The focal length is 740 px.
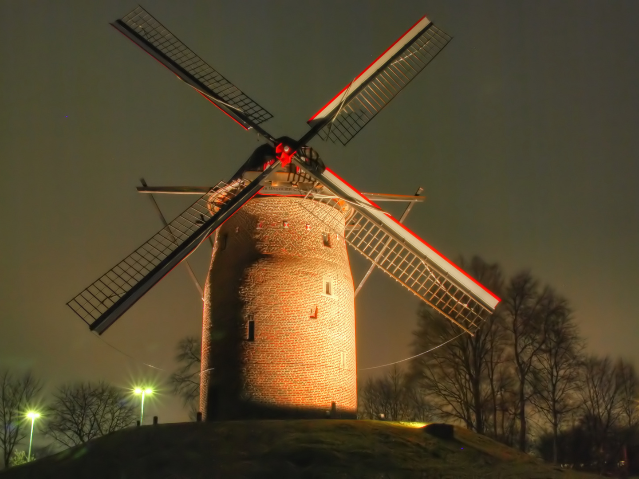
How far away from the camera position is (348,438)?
787 inches

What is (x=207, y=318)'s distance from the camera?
25.0 metres

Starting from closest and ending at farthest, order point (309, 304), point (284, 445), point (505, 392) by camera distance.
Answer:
point (284, 445)
point (309, 304)
point (505, 392)

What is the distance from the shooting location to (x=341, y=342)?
80.2ft

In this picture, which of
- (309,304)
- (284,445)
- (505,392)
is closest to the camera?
(284,445)

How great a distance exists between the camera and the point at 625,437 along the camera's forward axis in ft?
141

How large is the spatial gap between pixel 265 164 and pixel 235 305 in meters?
4.67

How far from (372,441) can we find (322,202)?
878cm

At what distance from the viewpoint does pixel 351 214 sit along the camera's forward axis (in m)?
26.2

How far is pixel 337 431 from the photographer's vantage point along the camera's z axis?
20.5 m

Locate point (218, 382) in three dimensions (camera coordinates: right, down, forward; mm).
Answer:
(-3195, 4538, 23741)

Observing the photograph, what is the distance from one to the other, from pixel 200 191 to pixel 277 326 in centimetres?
563

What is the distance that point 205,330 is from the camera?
25.2 m

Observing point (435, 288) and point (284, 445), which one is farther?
point (435, 288)

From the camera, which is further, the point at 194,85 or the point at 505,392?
the point at 505,392

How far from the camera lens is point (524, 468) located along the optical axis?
20.3 m

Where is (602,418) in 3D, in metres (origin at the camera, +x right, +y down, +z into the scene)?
(17.19, 10.91, 44.72)

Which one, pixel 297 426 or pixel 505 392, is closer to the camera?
pixel 297 426

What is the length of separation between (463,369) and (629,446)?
11.1 m

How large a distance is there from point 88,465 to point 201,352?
6.58 metres

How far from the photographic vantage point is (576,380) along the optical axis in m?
39.2

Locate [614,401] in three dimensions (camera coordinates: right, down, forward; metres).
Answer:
(18.44, 10.15, 46.00)

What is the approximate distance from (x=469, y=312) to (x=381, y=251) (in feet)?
12.3
